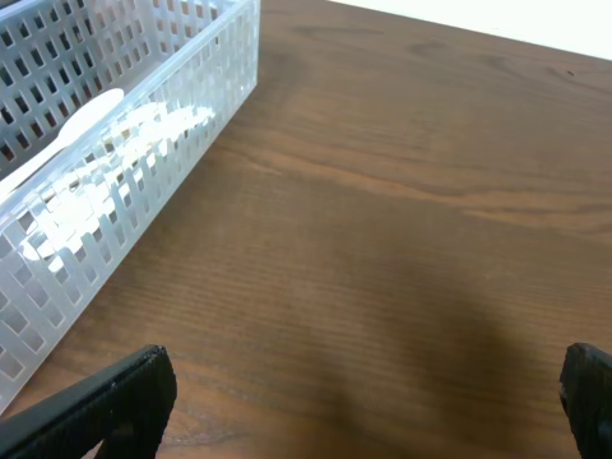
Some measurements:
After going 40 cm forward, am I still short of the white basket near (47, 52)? No
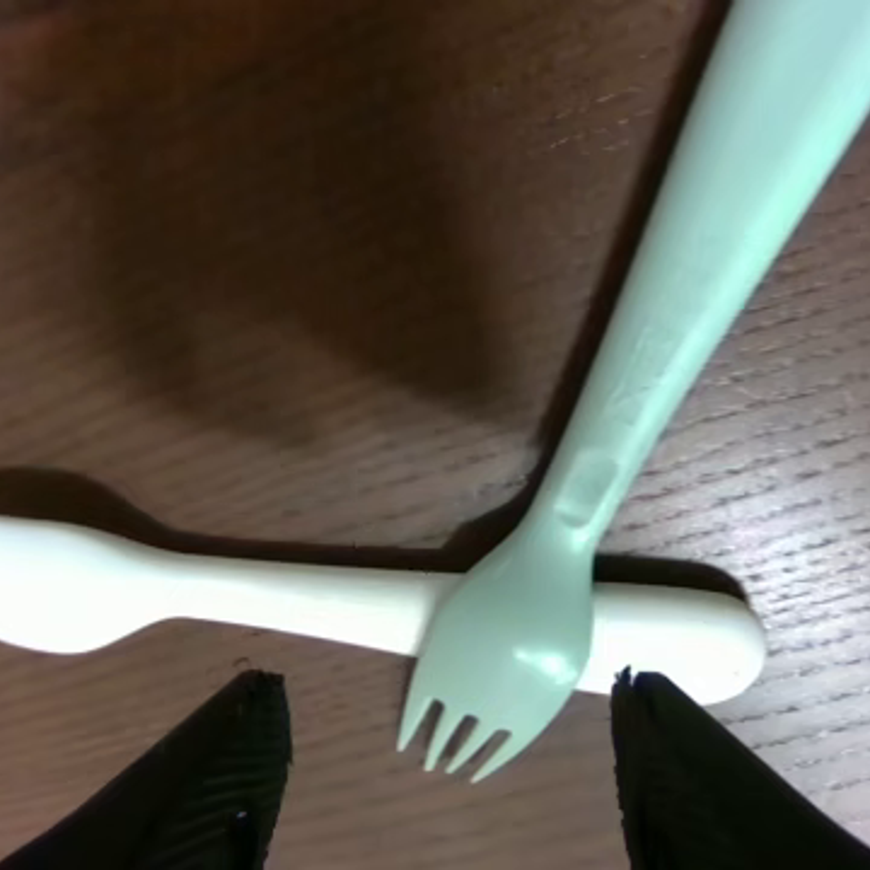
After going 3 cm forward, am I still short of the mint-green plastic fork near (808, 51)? Yes
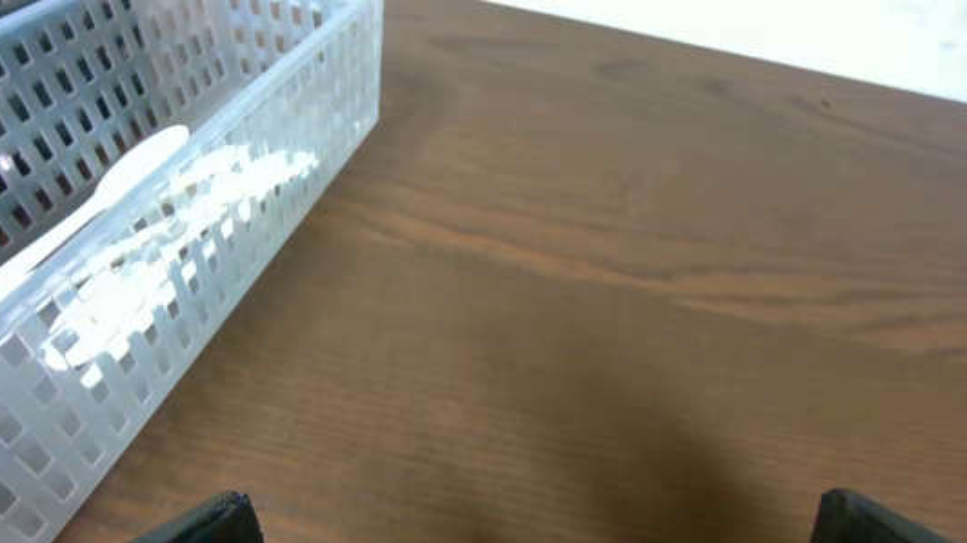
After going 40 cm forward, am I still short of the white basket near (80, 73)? No
